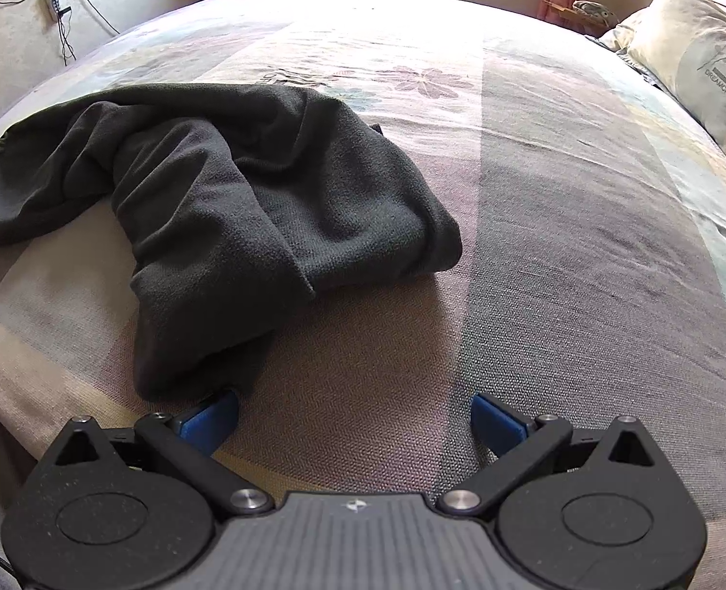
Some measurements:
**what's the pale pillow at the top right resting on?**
the bed

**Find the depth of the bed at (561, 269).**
around 0.193 metres

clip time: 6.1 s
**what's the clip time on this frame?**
6.1 s

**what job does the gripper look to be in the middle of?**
handling or folding cloth

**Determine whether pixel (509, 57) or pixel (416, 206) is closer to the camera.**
pixel (416, 206)

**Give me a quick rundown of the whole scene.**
A two-fingered gripper with blue pads is held open over a bed with a pastel patchwork sheet. A crumpled dark grey piece of fabric lies on the left side of the bed. There's a pale pillow in the top right corner and some wires against the wall at top left.

